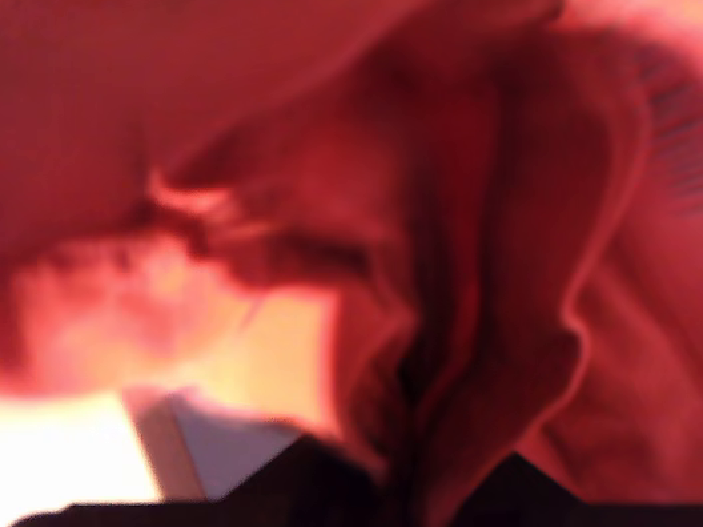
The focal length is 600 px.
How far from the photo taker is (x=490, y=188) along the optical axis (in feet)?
0.459

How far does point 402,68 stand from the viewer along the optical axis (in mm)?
143

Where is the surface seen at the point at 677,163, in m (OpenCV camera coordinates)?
(0.076, -0.024, 0.138)

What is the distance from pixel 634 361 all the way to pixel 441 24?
91mm

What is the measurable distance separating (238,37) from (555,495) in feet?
0.414

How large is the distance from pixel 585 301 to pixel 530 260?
0.017 m

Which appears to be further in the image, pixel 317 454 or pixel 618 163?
pixel 618 163

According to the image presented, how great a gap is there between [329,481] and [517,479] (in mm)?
26

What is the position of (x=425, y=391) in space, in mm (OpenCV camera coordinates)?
(14, 24, 114)

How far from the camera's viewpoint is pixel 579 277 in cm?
13.9

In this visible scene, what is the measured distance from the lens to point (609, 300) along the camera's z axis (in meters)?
0.141

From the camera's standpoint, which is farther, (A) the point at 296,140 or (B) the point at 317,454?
(A) the point at 296,140

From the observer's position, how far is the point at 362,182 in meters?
0.142

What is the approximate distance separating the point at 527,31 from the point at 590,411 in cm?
9.1

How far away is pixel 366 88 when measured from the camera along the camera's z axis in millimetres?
144

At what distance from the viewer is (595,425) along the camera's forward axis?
0.460ft

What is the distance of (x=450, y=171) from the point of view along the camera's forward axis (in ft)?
0.459

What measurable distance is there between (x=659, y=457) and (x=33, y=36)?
18.5 centimetres

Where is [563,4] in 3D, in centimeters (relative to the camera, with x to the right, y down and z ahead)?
(4.9, -6.0, 13.7)

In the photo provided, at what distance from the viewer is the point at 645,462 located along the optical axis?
137 mm
